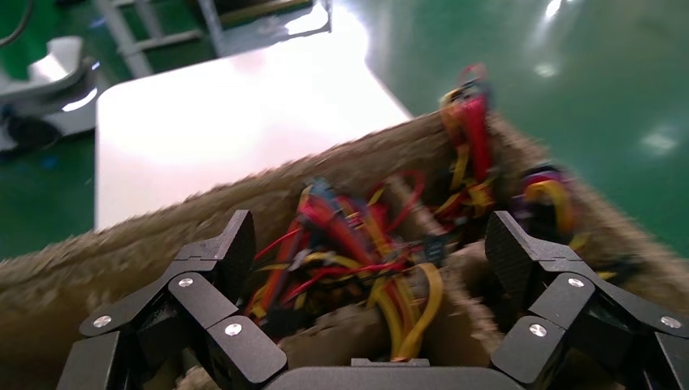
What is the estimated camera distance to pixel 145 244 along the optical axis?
0.719 ft

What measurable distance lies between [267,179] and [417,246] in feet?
0.349

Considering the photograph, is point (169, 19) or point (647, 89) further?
point (169, 19)

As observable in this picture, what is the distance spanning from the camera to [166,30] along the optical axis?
2.234m

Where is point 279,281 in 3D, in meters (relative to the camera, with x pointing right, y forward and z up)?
(-0.042, 0.223, -0.052)

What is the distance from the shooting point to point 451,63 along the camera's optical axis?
1.920 metres

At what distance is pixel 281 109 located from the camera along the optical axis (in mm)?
711

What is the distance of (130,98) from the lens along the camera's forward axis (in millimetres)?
792

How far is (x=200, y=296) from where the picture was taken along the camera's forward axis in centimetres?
9.2

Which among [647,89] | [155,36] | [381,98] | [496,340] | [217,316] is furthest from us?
[155,36]

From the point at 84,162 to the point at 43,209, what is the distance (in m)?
0.258

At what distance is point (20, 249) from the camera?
1280 millimetres

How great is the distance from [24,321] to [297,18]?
1.610m

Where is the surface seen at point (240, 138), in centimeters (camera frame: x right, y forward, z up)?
(-20.0, 66.8, 11.4)

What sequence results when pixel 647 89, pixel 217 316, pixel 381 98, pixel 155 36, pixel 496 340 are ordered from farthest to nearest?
pixel 155 36
pixel 647 89
pixel 381 98
pixel 496 340
pixel 217 316

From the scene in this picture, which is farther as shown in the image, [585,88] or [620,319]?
[585,88]

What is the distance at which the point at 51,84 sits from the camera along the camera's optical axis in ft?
4.664

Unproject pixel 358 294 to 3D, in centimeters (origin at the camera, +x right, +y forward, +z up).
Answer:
(0.7, 22.0, -5.9)

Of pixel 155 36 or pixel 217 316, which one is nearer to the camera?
pixel 217 316

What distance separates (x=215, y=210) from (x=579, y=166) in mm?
1608

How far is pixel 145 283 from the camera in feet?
0.753

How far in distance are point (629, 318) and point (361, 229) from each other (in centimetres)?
13.7

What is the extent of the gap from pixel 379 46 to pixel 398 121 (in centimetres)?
160.3
